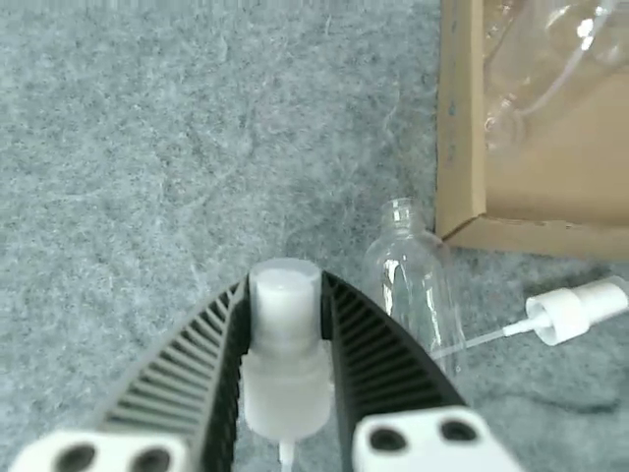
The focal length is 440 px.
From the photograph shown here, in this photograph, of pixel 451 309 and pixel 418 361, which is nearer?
pixel 418 361

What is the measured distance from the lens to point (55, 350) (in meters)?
0.23

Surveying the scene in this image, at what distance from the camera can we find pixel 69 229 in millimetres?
247

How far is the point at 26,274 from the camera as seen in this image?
0.799 feet

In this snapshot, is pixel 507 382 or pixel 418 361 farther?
pixel 507 382

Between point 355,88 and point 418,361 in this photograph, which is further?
point 355,88

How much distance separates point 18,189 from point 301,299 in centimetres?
21.7

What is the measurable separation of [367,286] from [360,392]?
14.5 cm

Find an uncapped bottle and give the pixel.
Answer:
(413, 276)

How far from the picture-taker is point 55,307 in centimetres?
24.0

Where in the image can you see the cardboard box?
(457, 129)

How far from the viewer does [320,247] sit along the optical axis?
9.50 inches

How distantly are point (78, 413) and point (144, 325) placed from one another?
5.3 cm

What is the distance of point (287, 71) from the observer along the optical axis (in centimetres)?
27.1

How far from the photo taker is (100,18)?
0.28 metres

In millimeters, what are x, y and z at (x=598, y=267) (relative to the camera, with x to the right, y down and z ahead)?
(146, 15, 229)

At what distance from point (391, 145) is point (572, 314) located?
0.13 meters

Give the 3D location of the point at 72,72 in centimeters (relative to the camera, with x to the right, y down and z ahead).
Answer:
(-14.9, -10.3, 27.4)

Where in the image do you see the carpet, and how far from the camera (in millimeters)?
(148, 147), 259 millimeters

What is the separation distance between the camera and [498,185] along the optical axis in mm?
251
